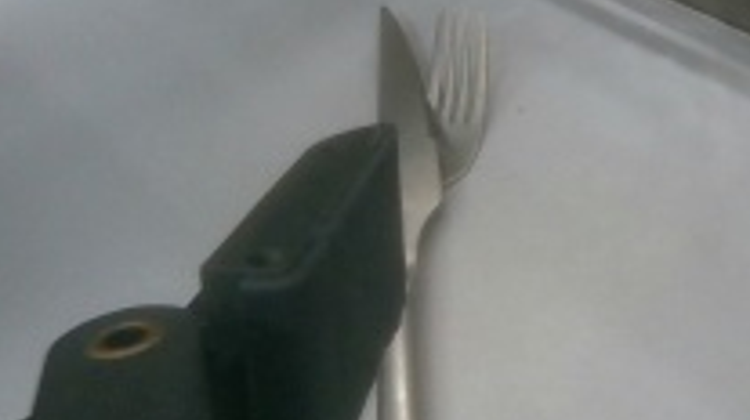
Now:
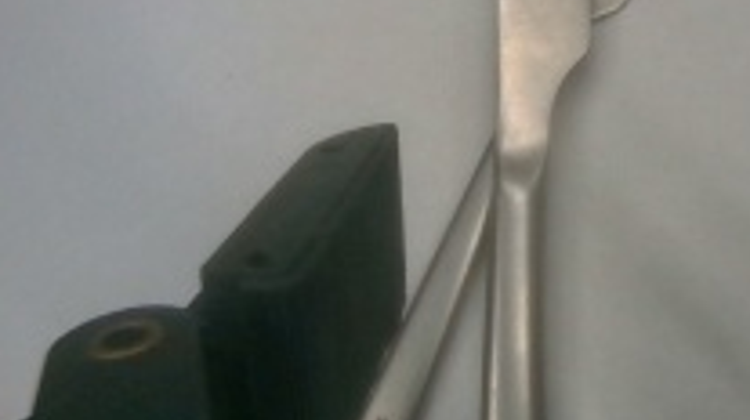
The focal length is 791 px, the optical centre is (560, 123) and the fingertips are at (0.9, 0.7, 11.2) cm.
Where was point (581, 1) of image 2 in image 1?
[435, 172]
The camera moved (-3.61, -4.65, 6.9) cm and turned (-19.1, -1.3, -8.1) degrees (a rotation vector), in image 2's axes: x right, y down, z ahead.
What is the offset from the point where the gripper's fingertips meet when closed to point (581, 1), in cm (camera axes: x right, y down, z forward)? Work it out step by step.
Match in image 1: (435, 172)
Lens distortion: small
Corrected for the turn = (435, 172) rotated by (19.1, 1.3, 8.1) degrees = (462, -114)
Shift in x = 462 - 581 = -119 px
Pixels from centre = 462 - 560 = -98 px
Depth = (focal length · move right - pixels from centre · move ahead) / shift = (791 · (-3.61) - (-98) · 6.9) / (-119) = (-2855.51 - (-676.2)) / (-119) = -2179.31 / (-119) = 18.3 cm
Right of the camera = (x - centre x) · depth / focal length = (581 - 560) · 18.3 / 791 = 0.5 cm
Down from the camera = (y - centre y) · depth / focal length = (1 - 123) · 18.3 / 791 = -2.8 cm
From the fingertips = (right, down, depth) - fingertips = (0.5, -2.8, 18.3) - (0.9, 0.7, 11.2) = (-0.4, -3.5, 7.1) cm
Between the fingers? no
